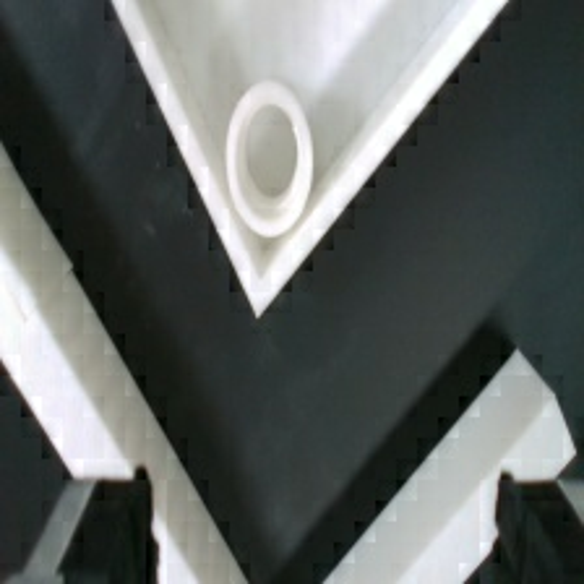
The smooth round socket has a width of 3.2 centimetres.
